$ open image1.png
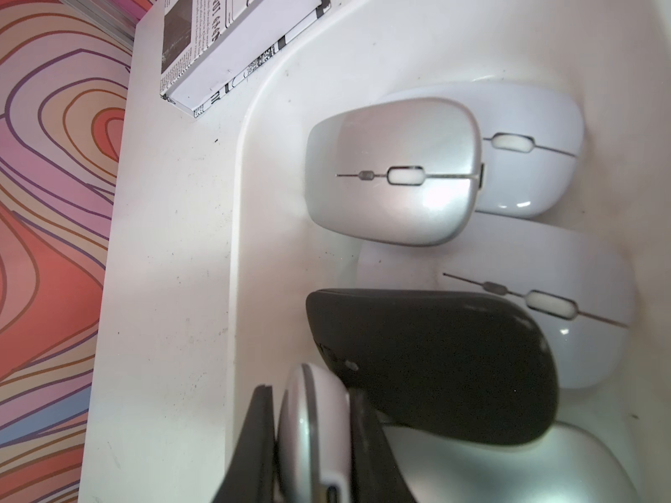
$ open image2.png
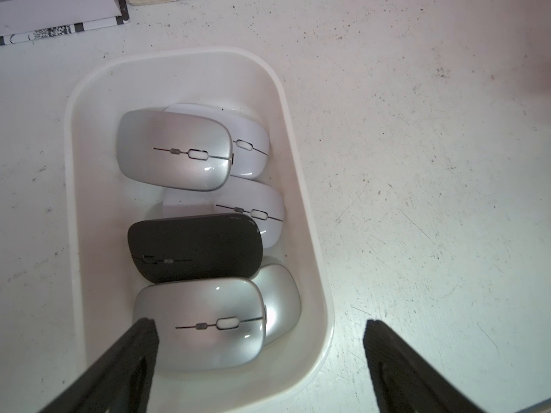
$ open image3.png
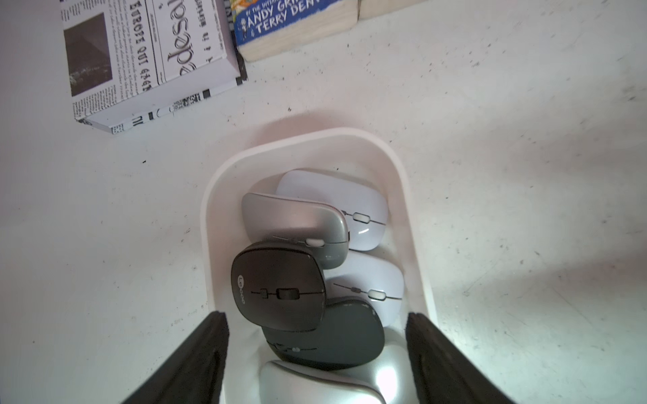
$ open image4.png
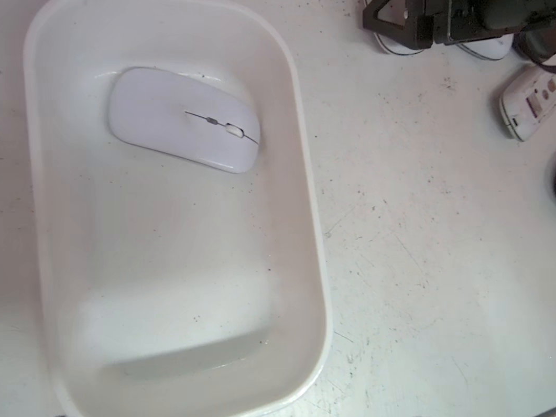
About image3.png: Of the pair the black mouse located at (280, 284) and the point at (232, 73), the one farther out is the point at (232, 73).
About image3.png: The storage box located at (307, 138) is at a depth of 7 inches.
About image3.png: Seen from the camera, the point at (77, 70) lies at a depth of 10 inches.
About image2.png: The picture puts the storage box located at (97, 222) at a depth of 7 inches.
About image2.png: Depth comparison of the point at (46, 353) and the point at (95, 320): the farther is the point at (46, 353).
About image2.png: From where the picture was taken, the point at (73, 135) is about 6 inches away.
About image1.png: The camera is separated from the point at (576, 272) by 4 inches.
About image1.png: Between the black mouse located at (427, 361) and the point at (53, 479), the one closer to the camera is the black mouse located at (427, 361).
